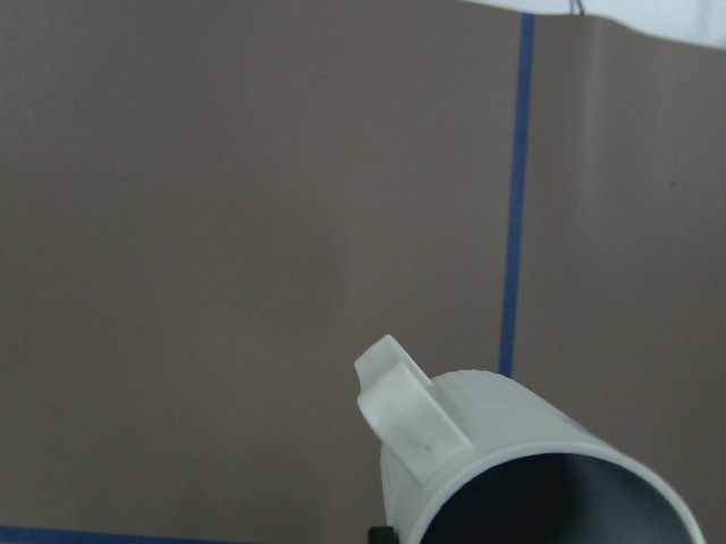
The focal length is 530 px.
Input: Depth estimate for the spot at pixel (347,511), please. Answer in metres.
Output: About 0.348m.
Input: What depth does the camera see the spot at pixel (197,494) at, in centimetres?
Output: About 33.8cm.
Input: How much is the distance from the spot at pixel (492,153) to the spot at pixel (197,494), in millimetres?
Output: About 306mm.
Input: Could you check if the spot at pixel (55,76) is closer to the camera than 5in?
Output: Nope.
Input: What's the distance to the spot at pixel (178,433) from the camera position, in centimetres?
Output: About 33.9cm.
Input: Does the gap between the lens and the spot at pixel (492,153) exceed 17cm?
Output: Yep.
